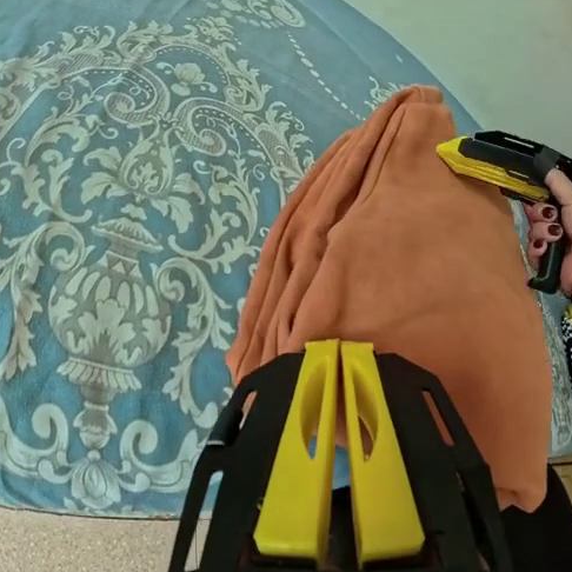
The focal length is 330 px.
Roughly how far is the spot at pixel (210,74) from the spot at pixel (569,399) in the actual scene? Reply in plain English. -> From the spot at pixel (210,74) to the spot at pixel (569,399) it is 1.052 meters.
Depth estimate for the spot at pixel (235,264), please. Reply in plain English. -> The spot at pixel (235,264) lies at roughly 0.271 meters from the camera.
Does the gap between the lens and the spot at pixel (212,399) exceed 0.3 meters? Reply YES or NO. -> NO
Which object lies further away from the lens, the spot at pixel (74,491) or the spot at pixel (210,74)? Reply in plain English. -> Seen from the camera, of the spot at pixel (74,491) and the spot at pixel (210,74) the further one is the spot at pixel (210,74).
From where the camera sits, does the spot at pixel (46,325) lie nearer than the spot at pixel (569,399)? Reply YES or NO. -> YES
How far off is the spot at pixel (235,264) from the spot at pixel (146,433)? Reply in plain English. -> From the spot at pixel (146,433) to the spot at pixel (235,264) it is 0.146 meters.
